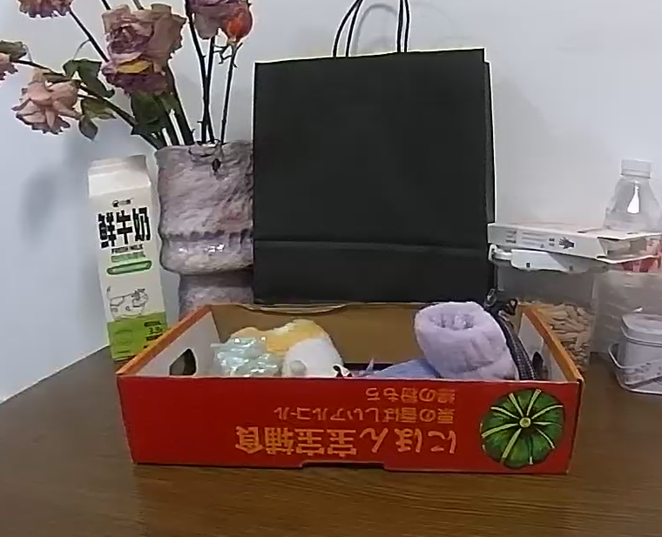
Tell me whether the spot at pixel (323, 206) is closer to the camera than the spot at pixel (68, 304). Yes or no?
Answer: yes
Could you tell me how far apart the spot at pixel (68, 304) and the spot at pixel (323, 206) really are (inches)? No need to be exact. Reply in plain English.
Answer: Somewhere around 19 inches.
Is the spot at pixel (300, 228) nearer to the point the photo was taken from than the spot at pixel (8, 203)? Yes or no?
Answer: yes
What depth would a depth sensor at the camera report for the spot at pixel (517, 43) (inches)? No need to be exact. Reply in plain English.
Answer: Maybe 27 inches.
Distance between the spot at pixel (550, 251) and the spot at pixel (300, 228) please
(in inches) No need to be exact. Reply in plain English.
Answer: I'd say 10 inches.
